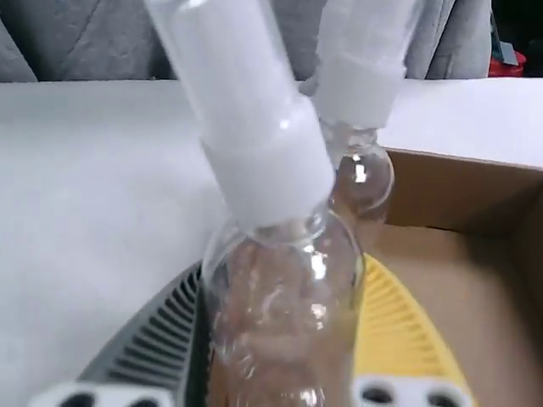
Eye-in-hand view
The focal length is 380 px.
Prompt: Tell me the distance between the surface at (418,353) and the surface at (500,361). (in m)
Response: 0.135 metres

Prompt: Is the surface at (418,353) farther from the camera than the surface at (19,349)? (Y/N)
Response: N

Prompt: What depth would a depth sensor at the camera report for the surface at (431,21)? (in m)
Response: 0.381 metres

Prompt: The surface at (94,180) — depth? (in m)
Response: 0.273 metres

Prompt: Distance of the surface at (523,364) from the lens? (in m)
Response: 0.184 metres

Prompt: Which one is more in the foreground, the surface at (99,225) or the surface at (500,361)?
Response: The surface at (500,361)

